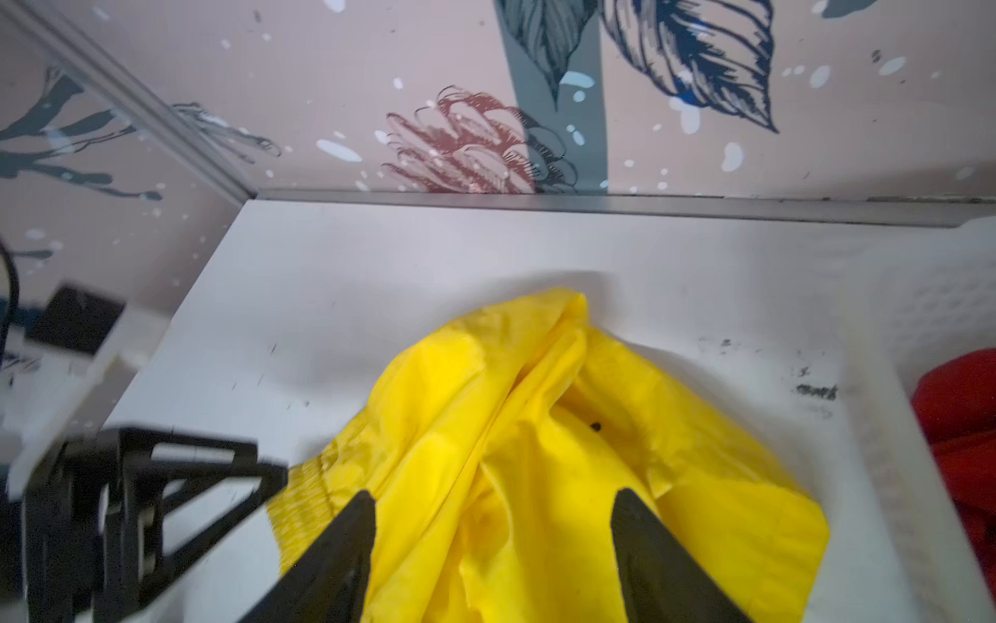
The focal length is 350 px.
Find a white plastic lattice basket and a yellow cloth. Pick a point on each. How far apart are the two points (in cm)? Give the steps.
White plastic lattice basket: at (897, 295), depth ~ 26.1 cm
Yellow cloth: at (485, 465), depth ~ 23.3 cm
Offset across the image ~ 32.5 cm
Depth offset = 26.1 - 23.3 = 2.8 cm
Total distance = sqrt(offset across the image**2 + depth offset**2) = sqrt(32.5**2 + 2.8**2) = 32.6 cm
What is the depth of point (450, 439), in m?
0.240
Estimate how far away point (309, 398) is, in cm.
38.3
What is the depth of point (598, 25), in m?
0.276
